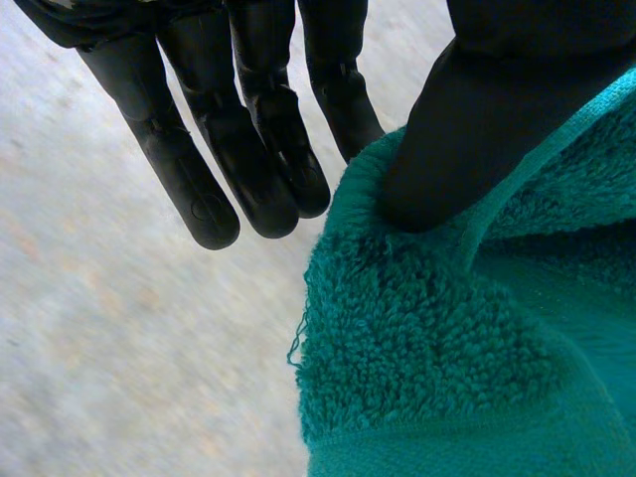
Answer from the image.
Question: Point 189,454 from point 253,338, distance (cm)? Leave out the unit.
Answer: 20.8

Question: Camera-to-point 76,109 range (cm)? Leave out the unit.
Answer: 67.6

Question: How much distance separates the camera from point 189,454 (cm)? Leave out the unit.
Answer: 62.7

